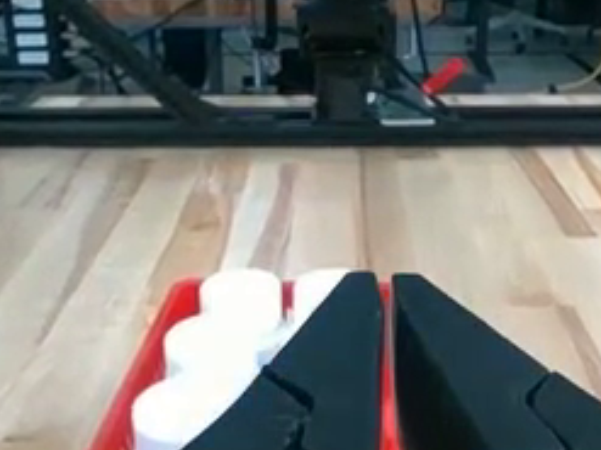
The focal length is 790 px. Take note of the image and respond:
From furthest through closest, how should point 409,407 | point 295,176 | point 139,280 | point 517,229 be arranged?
point 295,176, point 517,229, point 139,280, point 409,407

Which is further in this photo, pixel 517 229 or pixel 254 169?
pixel 254 169

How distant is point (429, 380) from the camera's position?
0.275ft

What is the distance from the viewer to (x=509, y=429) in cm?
6.6

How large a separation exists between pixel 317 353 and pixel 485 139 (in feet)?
2.30

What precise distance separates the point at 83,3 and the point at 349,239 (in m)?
0.35

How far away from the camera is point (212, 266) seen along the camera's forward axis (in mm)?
534

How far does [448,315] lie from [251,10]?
1.66 m

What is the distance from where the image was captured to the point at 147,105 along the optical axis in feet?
2.73

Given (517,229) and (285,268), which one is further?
(517,229)

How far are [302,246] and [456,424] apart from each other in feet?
1.59

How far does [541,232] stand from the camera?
0.57m

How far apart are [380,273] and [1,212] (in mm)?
308

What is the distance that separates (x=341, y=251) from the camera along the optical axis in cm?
54.9

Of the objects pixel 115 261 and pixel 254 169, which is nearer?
pixel 115 261

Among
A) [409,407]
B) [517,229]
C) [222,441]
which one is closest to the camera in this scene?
[222,441]

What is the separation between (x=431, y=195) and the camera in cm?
64.0

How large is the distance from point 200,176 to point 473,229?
0.25m

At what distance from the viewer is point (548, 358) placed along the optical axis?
16.71 inches

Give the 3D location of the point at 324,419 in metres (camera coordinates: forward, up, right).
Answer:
(0.067, -0.016, 0.002)

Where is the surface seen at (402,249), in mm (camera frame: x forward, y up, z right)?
(551, -16, 71)

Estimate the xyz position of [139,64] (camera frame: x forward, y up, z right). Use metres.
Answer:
(0.738, 0.151, -0.149)

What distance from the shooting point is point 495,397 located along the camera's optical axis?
0.07m
